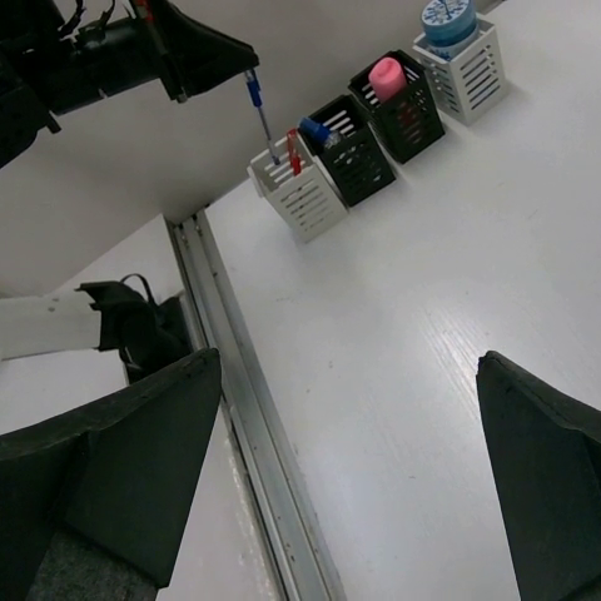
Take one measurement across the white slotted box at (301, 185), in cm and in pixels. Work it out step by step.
Physical size ≈ 7.6 cm
Edges: (272, 205), (322, 172)
Apparent size = √((322 − 272)² + (205 − 172)²) = 60 px
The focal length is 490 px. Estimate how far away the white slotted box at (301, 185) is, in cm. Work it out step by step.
Distance from the camera = focal length × physical size ÷ apparent size = 490 × 7.6 ÷ 60 = 62.1 cm
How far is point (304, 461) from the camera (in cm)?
53.9
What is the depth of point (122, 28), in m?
0.42
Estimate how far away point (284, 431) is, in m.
0.57
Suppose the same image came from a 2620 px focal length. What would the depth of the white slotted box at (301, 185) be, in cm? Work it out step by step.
Distance from the camera = focal length × physical size ÷ apparent size = 2620 × 7.6 ÷ 60 = 331.9 cm
